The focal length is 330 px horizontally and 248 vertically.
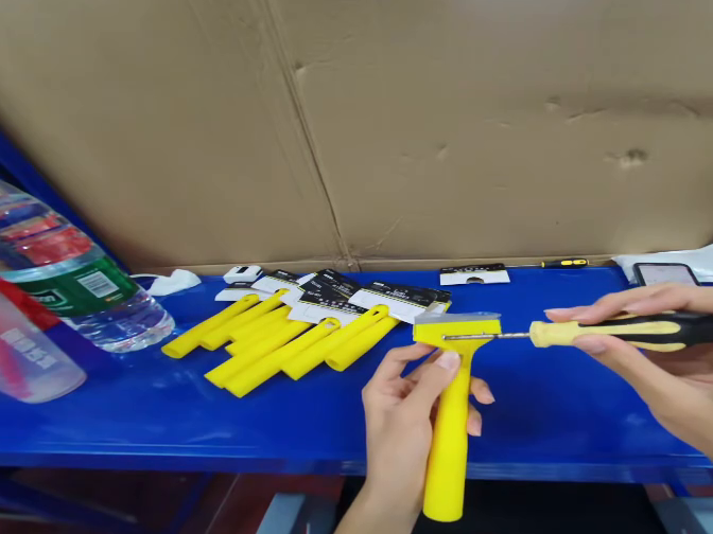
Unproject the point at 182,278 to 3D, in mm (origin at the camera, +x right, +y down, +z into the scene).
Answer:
(-307, 30, 704)

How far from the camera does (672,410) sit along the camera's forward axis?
0.141m

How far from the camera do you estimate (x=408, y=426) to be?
0.234m

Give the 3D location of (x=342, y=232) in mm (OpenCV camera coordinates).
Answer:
(-17, -77, 592)

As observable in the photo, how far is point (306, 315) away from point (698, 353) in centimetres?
40.7

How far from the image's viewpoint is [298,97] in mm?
462

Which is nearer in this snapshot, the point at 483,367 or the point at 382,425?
the point at 382,425

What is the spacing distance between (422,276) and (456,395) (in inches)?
16.01

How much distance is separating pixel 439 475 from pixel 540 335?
0.524 ft

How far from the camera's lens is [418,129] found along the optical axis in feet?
1.438

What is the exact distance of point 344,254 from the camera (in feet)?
2.055

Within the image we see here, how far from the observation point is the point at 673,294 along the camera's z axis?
0.136m

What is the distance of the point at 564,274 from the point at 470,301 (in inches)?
7.65

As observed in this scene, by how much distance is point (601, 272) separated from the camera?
515mm

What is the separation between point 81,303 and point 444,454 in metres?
0.466

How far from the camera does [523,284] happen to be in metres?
0.502

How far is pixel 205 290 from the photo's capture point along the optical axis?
707 mm

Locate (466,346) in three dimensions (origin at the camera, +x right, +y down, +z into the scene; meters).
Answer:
(0.094, 0.090, 0.269)

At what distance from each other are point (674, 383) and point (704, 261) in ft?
1.567
